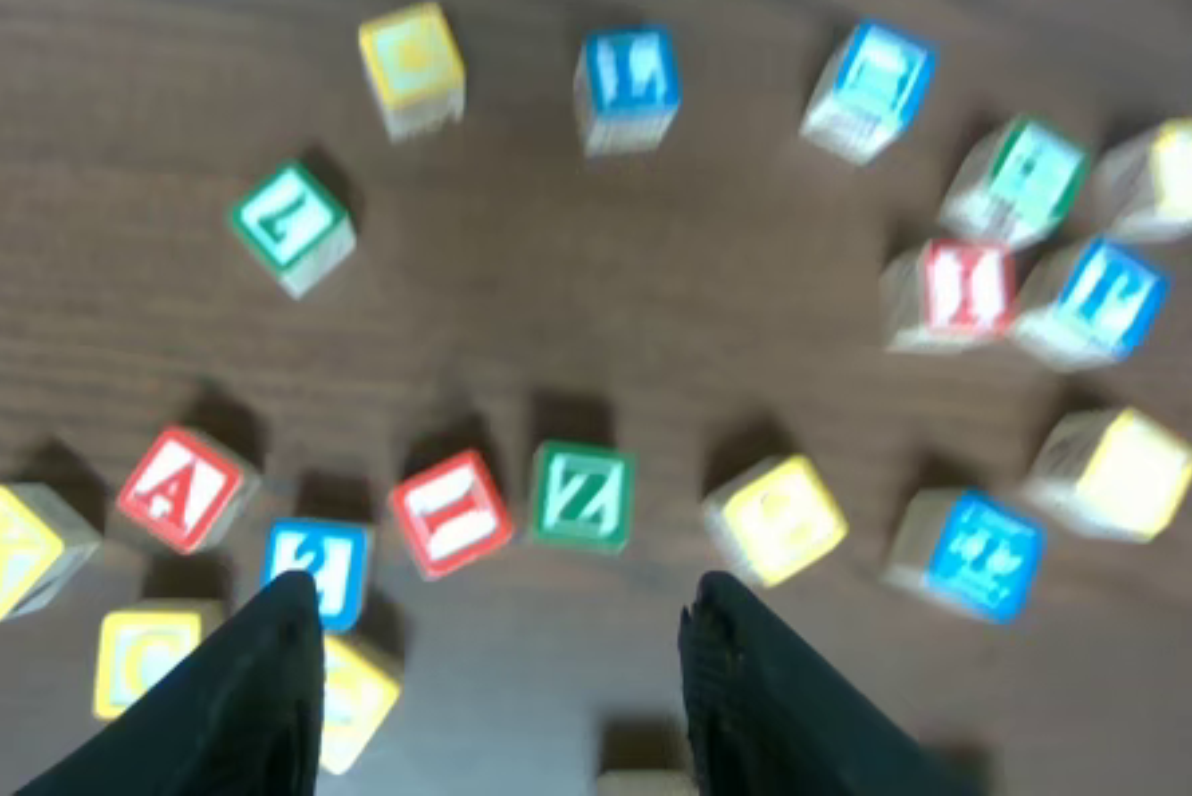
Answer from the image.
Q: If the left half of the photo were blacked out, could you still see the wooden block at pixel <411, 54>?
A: no
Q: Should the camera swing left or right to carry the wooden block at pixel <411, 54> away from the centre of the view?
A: right
